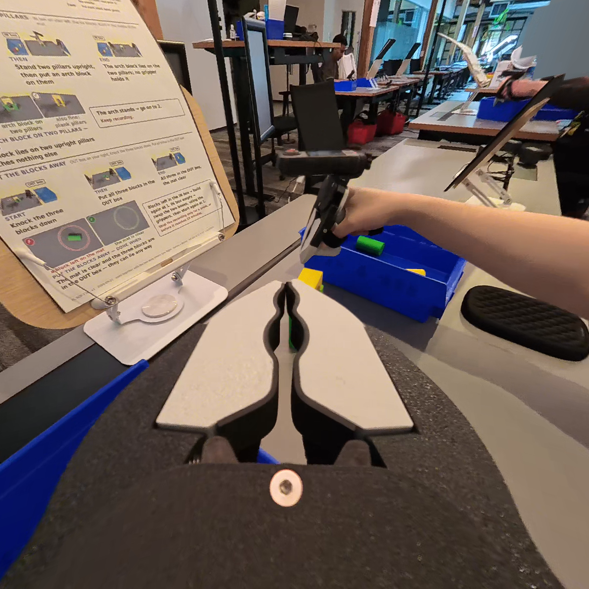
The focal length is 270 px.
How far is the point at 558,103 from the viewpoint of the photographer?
1.439 m

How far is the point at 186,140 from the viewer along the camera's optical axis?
40.5 centimetres

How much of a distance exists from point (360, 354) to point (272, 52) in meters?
2.694

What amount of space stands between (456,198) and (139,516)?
1.231 meters

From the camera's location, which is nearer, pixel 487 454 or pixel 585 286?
pixel 487 454

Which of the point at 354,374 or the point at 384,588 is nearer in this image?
the point at 384,588

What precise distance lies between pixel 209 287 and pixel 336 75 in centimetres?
496.4

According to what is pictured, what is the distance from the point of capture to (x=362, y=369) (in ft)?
0.260

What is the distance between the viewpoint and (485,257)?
1.126 ft

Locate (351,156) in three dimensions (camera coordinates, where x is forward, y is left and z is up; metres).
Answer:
(0.366, -0.076, 0.184)

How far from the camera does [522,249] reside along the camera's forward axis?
32.1cm

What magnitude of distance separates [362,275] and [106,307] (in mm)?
406

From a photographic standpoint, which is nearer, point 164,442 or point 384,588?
point 384,588

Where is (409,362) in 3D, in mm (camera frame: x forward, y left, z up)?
(82, -35, -21)

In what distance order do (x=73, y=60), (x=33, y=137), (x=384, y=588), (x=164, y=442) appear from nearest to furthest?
(x=384, y=588)
(x=164, y=442)
(x=33, y=137)
(x=73, y=60)

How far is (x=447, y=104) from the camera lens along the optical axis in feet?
7.536

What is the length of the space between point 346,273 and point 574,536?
0.426 meters

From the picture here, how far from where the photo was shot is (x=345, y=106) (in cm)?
406.4

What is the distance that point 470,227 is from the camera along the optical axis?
339 mm

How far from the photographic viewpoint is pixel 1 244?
0.859ft

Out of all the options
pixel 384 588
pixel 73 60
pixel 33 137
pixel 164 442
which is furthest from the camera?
pixel 73 60

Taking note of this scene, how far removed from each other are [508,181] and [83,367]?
1502mm

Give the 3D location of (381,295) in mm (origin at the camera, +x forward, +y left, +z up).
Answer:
(510, -164, -4)
